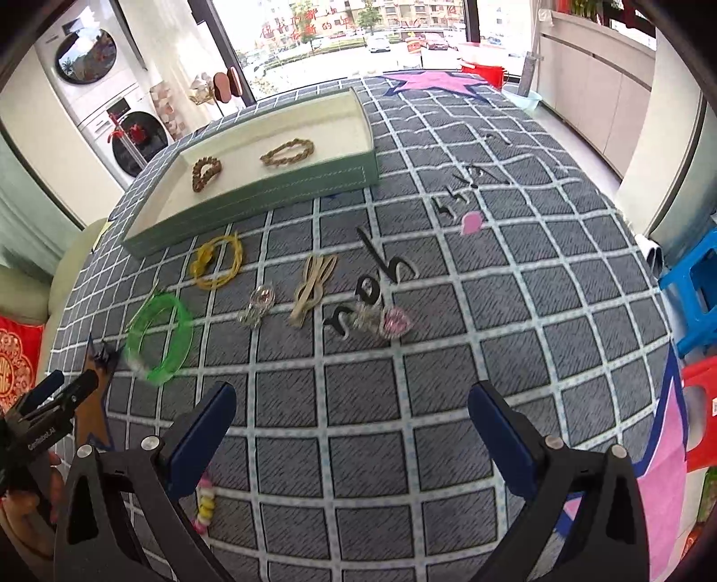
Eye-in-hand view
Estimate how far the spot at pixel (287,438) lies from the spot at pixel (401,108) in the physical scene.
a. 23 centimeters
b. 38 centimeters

b.

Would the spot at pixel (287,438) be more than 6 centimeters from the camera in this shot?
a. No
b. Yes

b.

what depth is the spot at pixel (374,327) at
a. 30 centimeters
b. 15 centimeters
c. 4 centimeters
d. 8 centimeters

b.

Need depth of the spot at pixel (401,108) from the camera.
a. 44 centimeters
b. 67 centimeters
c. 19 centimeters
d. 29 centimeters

d.

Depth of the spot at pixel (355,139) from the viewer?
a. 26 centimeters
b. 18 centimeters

a.

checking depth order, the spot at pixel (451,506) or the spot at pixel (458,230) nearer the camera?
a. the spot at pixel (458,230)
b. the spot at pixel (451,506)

b.

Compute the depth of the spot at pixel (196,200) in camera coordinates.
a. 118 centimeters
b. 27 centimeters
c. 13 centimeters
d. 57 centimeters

b.

